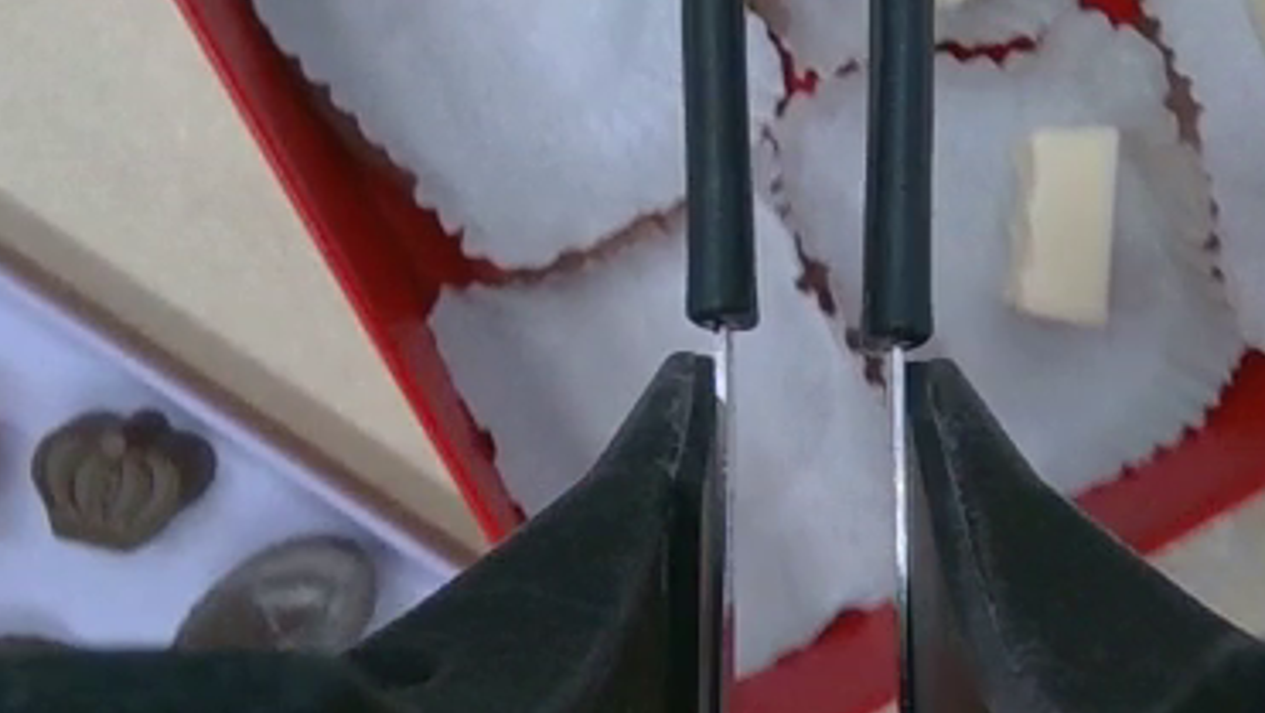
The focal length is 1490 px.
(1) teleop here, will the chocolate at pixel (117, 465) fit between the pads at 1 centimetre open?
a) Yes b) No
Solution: b) No
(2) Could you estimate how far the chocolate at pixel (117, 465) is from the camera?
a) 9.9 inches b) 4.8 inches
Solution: a) 9.9 inches
